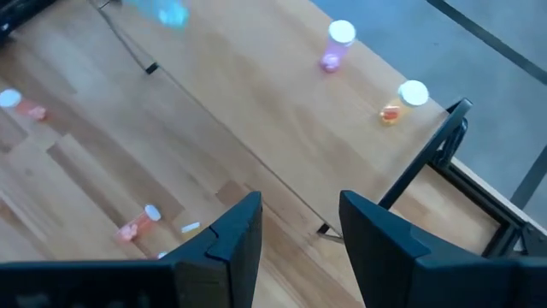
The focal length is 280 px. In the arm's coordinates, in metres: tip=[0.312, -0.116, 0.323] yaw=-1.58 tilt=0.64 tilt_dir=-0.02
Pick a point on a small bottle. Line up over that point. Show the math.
Small bottle: pixel (343, 32)
Spot straight below the gripper: (285, 224)
Offset right in the image ≈ 0.053 m
Offset up in the image ≈ 0.180 m
Image right, in the arm's axes = (cos(yaw), sin(yaw)) = (cos(-1.58), sin(-1.58)) = (-0.009, -1.000)
Image up, in the arm's axes = (-sin(yaw), cos(yaw)) = (1.000, -0.009)
Move = offset right × image right + offset up × image up = 0.053 × (-0.009, -1.000) + 0.180 × (1.000, -0.009) = (0.180, -0.055) m
Target = tip + move = (0.312, -0.116) + (0.180, -0.055) = (0.492, -0.171) m
Distance to move = √(0.180² + (-0.055)²) = 0.188 m
Lined up before the move (within 0.02 m)? 0.188 ≥ 0.02, so no
